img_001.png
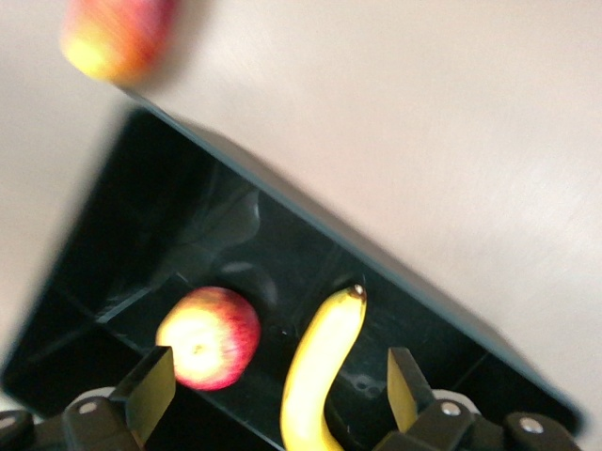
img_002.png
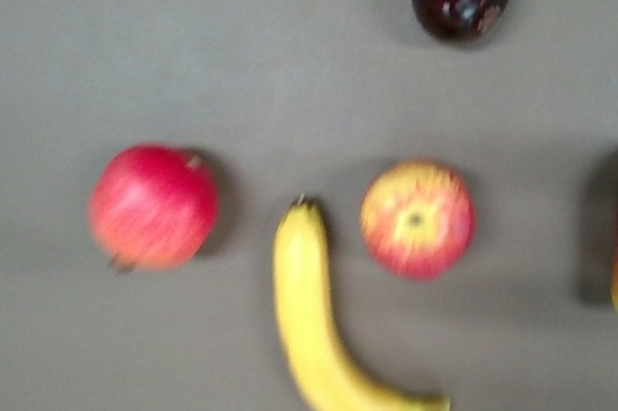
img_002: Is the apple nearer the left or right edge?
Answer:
Right.
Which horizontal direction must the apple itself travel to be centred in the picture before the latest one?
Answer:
Right.
